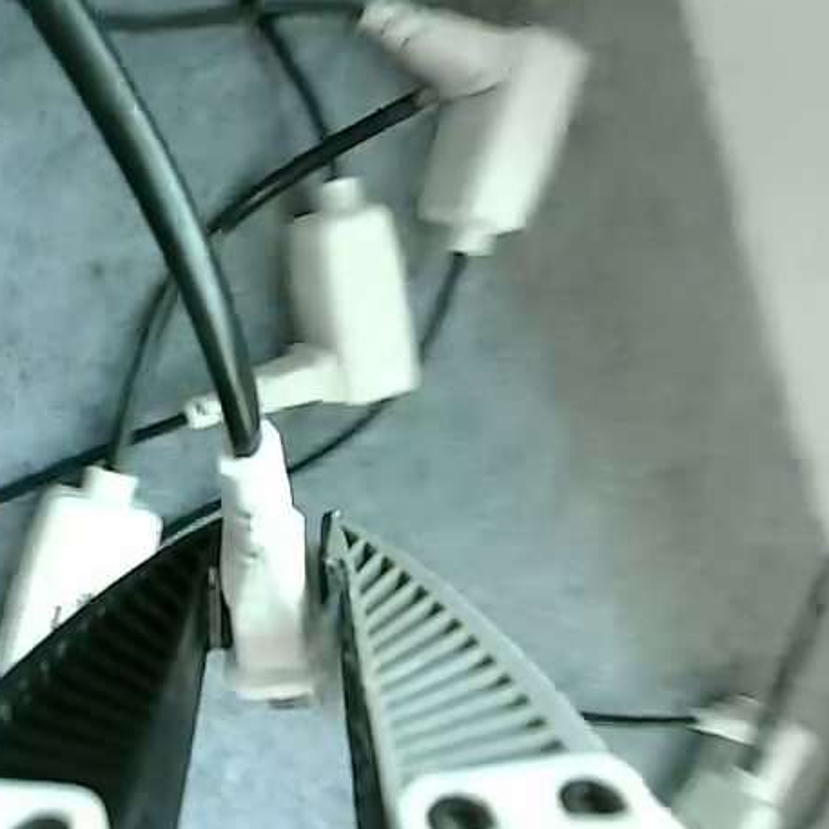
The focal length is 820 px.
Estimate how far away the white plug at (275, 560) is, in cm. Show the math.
True span: about 1.2 cm
Edge pixels: (221, 564), (306, 558)
Apparent span = sqrt((306 - 221)^2 + (564 - 558)^2) = 85 px
Distance from the camera = focal length * true span / apparent span = 820 * 1.2 / 85 = 11.6 cm
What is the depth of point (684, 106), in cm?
28.2
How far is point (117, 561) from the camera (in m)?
0.214
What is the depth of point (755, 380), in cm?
33.1
